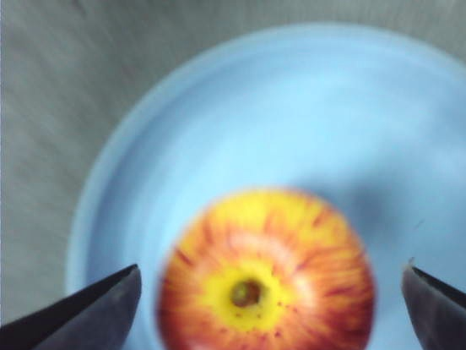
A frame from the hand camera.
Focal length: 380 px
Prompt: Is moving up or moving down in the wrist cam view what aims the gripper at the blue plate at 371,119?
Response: up

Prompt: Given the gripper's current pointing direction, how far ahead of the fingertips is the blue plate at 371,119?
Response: 6.6 cm

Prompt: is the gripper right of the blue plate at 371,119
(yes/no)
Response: no

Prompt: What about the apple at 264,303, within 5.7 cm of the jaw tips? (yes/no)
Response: yes

